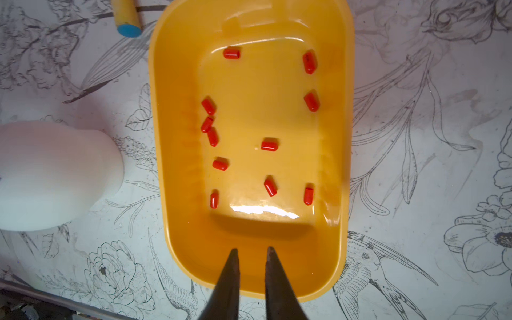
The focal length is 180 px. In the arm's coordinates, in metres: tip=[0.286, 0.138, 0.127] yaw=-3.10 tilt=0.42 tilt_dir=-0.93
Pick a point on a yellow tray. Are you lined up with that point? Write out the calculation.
Yellow tray: pixel (155, 110)
Spot straight below the gripper: (276, 191)
Offset right in the picture ≈ -0.105 m
Offset up in the picture ≈ 0.079 m
Picture right, in the arm's axes = (cos(yaw), sin(yaw)) = (cos(-3.10), sin(-3.10)) = (-0.999, -0.042)
Picture up, in the arm's axes = (-sin(yaw), cos(yaw)) = (0.042, -0.999)
Move = offset right · picture right + offset up · picture up = -0.105 · (-0.999, -0.042) + 0.079 · (0.042, -0.999) = (0.108, -0.075) m
Goal = tip + move = (0.286, 0.138) + (0.108, -0.075) = (0.394, 0.063) m
Length of the move = √(0.108² + (-0.075)²) = 0.131 m
Lined up (within 0.02 m)? 0.131 ≥ 0.02, so no
